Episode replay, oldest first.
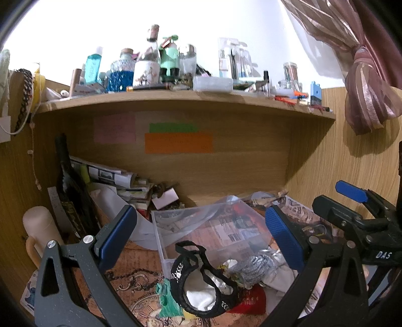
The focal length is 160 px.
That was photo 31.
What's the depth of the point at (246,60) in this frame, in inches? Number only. 15.7
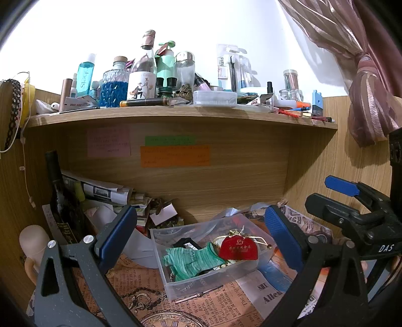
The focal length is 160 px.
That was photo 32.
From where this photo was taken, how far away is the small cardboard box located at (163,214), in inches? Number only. 15.7
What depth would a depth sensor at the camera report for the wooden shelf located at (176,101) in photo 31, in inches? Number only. 9.8
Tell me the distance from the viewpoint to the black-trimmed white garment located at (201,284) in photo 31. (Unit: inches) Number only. 7.2
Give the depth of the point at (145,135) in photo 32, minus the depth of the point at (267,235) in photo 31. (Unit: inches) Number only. 4.7
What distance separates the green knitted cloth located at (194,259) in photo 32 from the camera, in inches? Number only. 10.1
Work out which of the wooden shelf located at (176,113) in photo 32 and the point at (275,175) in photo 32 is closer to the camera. wooden shelf located at (176,113) in photo 32
